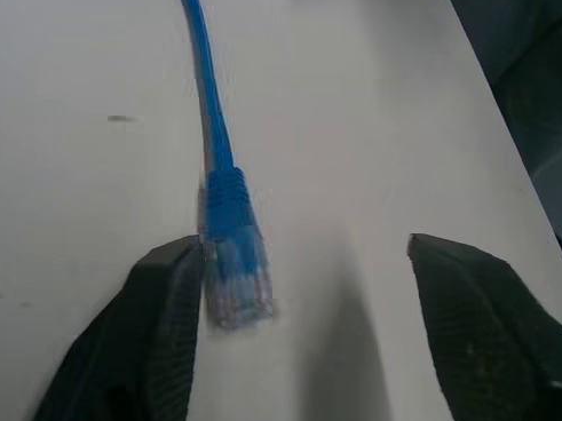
Seen from the camera, pixel (445, 391) lies at a depth of 0.086 m.
The depth of the plug at (236, 277) is 0.102 m.
Out of pixel (417, 260) and pixel (541, 325), closest to the camera is pixel (541, 325).
Straight-line distance, the plug at (236, 277) to pixel (45, 387): 0.042 m.
The real-world distance between pixel (327, 269) and pixel (541, 325) is approximately 0.060 m.
A string stretched from pixel (177, 283) to pixel (227, 280) would measure 0.018 m.
Going straight from pixel (445, 391) to pixel (417, 260) covers 0.027 m.
The depth of pixel (327, 269) is 0.120 m.
